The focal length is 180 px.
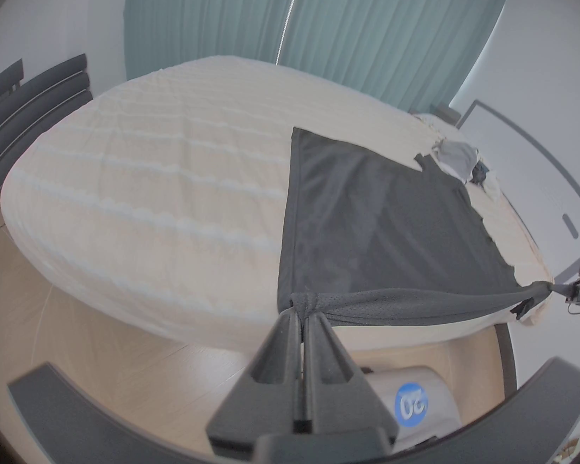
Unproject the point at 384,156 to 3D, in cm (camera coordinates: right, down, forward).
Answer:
(24.7, -19.4, 41.5)

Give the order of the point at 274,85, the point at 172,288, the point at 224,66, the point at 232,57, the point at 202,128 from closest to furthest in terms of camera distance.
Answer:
1. the point at 172,288
2. the point at 202,128
3. the point at 274,85
4. the point at 224,66
5. the point at 232,57

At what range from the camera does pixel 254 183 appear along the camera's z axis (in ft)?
0.800

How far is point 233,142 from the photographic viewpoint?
0.285m

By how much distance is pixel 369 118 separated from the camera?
0.610 meters

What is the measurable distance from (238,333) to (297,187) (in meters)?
0.198

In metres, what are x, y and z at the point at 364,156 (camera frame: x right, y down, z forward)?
(0.161, -0.164, 0.358)

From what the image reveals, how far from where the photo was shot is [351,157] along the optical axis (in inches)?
13.25

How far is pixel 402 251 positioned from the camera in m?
0.224

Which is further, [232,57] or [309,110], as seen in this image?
[232,57]

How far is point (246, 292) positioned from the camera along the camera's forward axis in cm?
16.8

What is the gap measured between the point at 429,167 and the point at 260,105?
52.7 cm

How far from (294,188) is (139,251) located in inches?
8.00

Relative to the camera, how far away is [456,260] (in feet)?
0.804

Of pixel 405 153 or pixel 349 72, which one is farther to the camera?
pixel 349 72

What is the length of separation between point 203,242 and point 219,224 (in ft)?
0.090

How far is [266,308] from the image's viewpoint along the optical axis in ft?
0.552

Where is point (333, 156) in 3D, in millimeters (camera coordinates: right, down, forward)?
(82, -142, 322)

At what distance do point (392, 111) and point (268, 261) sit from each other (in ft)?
4.130

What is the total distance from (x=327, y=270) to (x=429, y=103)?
2212mm

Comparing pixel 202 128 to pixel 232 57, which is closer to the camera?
pixel 202 128

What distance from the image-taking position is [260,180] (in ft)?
0.818

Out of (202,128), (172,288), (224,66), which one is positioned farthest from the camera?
(224,66)
